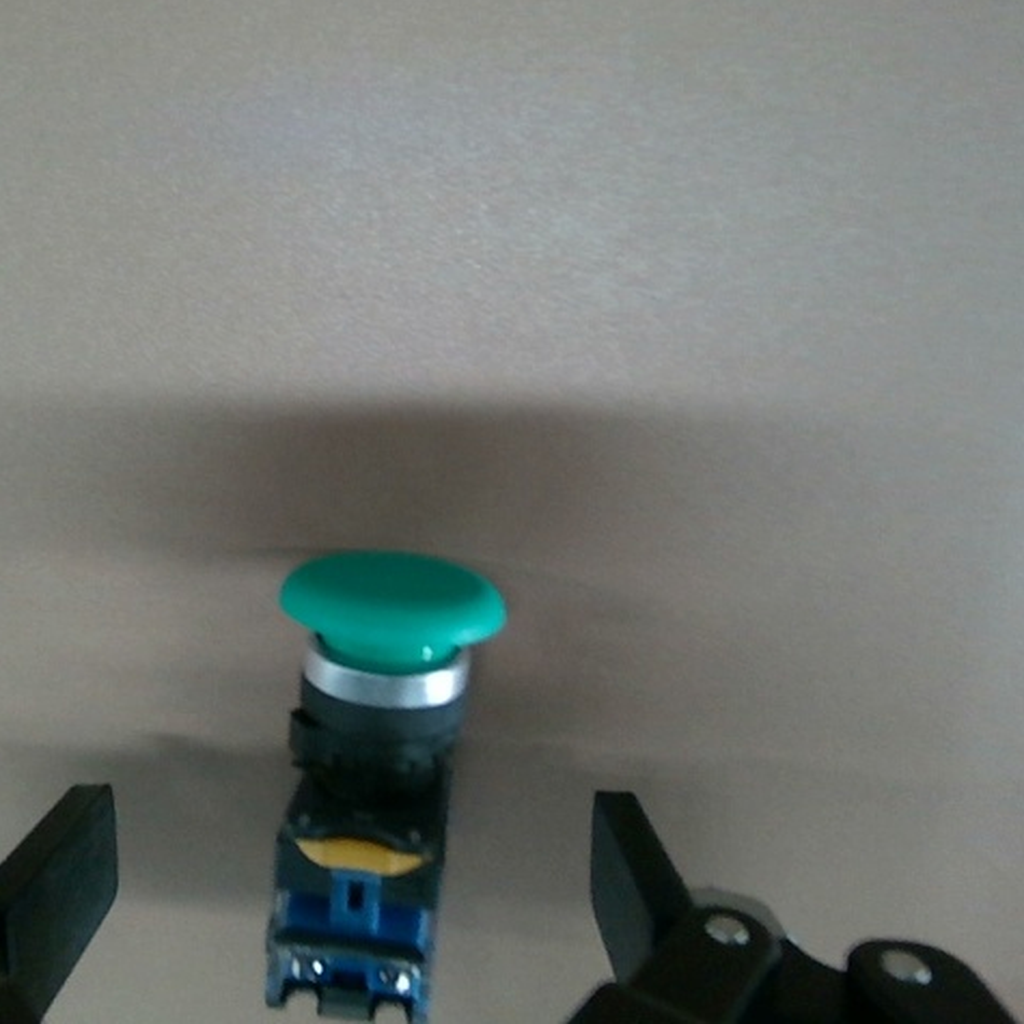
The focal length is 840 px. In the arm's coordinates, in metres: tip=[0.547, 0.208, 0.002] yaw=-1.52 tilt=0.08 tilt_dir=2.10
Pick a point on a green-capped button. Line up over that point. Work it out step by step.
Green-capped button: pixel (376, 746)
Going straight down, the gripper lands at: (362, 813)
Offset right in the image ≈ 0.006 m
Offset up in the image ≈ 0.026 m
Image right, in the arm's axes = (cos(yaw), sin(yaw)) = (cos(-1.52), sin(-1.52)) = (0.051, -0.999)
Image up, in the arm's axes = (-sin(yaw), cos(yaw)) = (0.999, 0.051)
Move = offset right · image right + offset up · image up = 0.006 · (0.051, -0.999) + 0.026 · (0.999, 0.051) = (0.026, -0.005) m
New position = tip + move = (0.547, 0.208) + (0.026, -0.005) = (0.573, 0.203) m
Distance to move = √(0.026² + (-0.005)²) = 0.026 m
Lined up to begin with (within 0.02 m)? 0.026 ≥ 0.02, so no
